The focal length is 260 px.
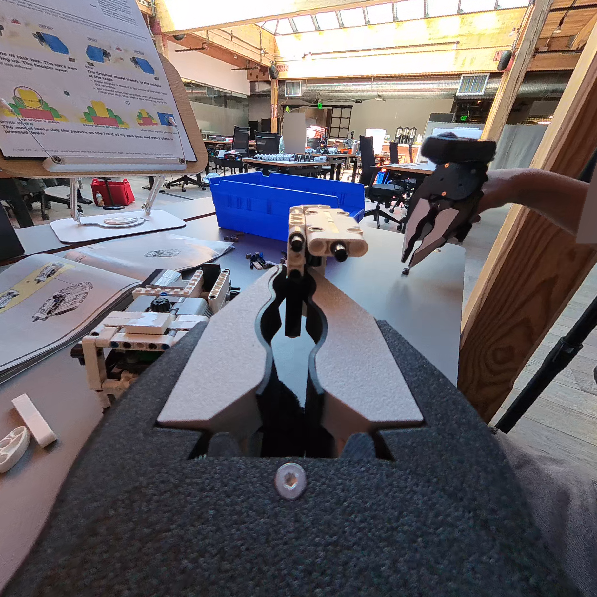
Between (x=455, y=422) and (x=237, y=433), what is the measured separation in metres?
0.05

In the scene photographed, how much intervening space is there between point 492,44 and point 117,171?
24.853ft

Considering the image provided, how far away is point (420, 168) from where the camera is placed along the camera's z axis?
2.66m

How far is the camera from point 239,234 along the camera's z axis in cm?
55.2

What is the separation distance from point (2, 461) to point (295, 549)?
0.22 metres

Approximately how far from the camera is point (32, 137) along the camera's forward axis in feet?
1.22

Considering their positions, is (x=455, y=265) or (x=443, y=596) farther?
(x=455, y=265)

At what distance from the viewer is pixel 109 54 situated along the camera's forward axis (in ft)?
1.49

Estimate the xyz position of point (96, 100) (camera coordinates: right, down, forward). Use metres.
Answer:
(-0.335, -0.329, 0.432)

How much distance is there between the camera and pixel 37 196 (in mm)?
2912

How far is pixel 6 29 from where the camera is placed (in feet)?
1.20

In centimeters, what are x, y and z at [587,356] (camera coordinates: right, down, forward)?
(156.9, 31.4, 145.8)

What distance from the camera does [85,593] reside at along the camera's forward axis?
0.04 metres

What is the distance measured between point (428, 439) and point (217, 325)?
0.07 m

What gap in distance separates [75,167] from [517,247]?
0.92 metres

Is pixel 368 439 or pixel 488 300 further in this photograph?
pixel 488 300

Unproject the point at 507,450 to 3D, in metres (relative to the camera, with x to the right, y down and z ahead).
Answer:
(0.265, 0.193, 0.340)

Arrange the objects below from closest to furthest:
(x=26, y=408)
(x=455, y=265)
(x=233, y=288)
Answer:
(x=26, y=408)
(x=233, y=288)
(x=455, y=265)

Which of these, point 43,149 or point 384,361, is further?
point 43,149

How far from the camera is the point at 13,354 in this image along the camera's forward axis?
22.4 centimetres

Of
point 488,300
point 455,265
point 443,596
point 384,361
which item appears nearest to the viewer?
point 443,596

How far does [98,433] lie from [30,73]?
0.59m

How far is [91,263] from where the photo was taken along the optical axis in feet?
1.20
